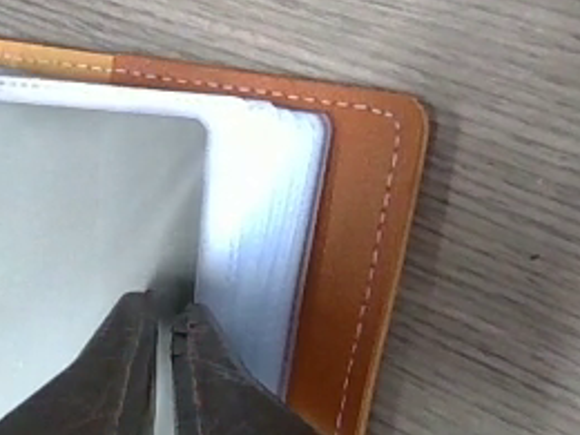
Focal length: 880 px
**Question:** Could you figure out which of the surface at (32,355) and the surface at (255,416) is farther away?
**Answer:** The surface at (32,355)

**Question:** What distance is the surface at (190,184) from the camera at (centimetres)? No need to be exact.
**Answer:** Approx. 15 cm

**Question:** What's the range from the camera to the surface at (199,315) (centimetres)? No need to be exact.
**Answer:** Approx. 14 cm

**Question:** How far are the surface at (32,355) and the surface at (190,184) from each other (centimetres)? No need to be exact.
**Answer:** Approx. 4 cm

**Question:** Compute the norm of the vector from the surface at (199,315) to the surface at (110,63). I need it in centimetres. No need to be exact.
**Answer:** Approx. 5 cm

